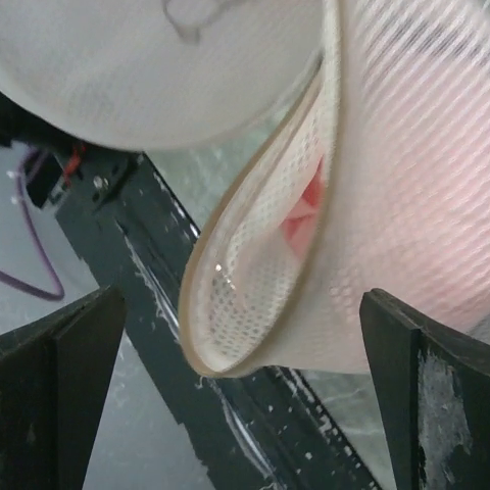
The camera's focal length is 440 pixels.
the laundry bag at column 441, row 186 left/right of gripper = Right
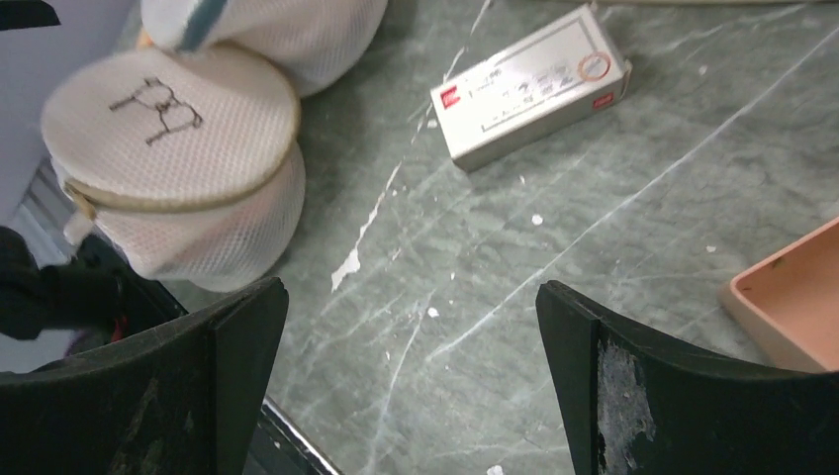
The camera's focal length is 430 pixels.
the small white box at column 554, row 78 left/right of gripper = Right
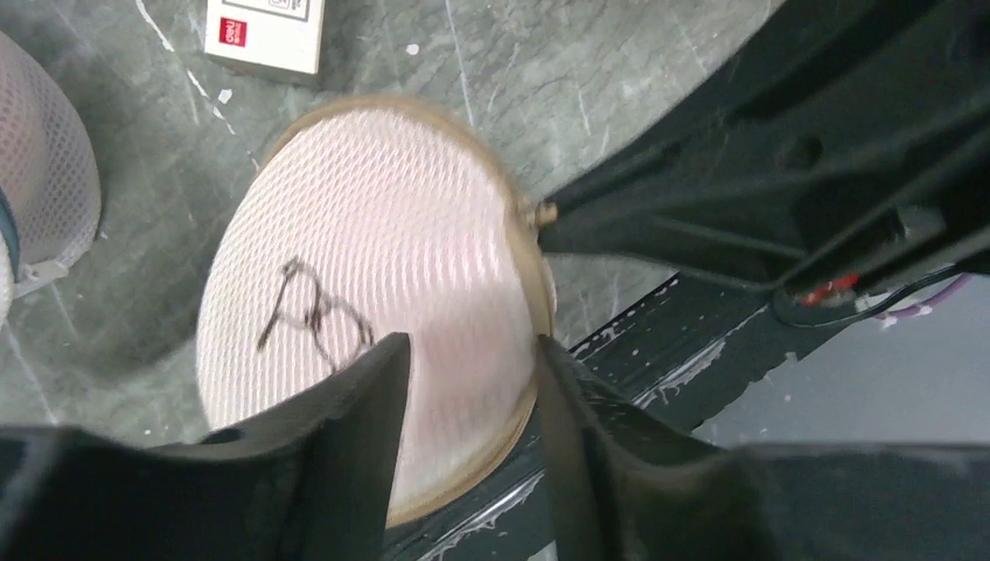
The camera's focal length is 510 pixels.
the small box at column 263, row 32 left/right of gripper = Left
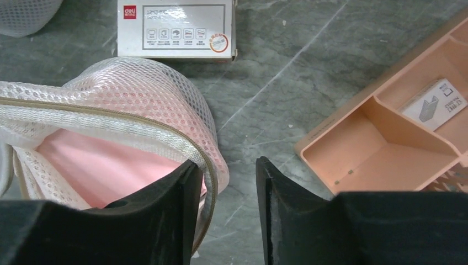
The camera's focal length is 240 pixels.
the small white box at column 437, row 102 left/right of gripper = Right
